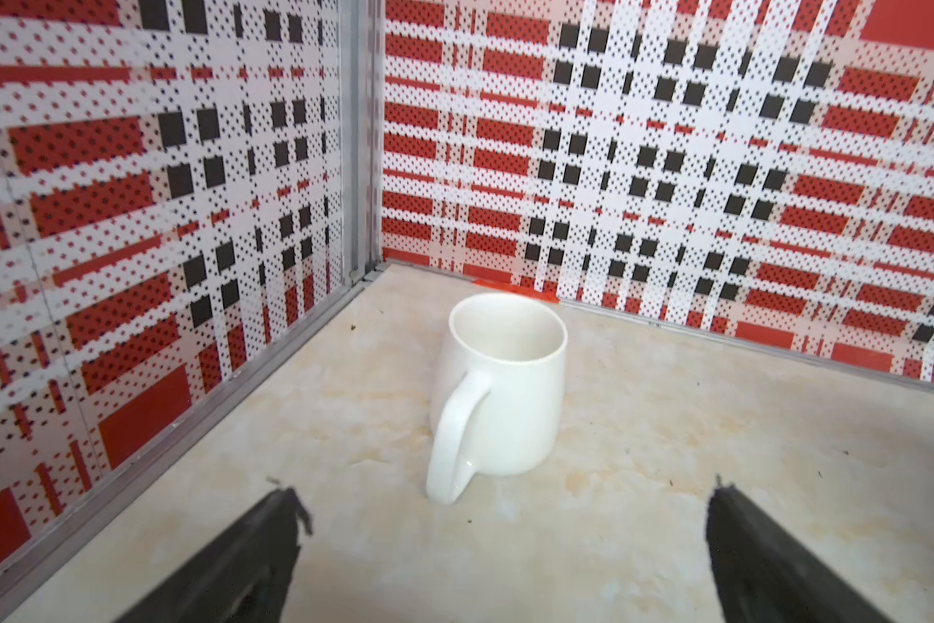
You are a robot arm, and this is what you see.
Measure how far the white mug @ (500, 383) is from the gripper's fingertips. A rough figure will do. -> ~0.16 m
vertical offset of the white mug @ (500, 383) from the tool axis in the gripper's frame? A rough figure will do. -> 0.08 m down
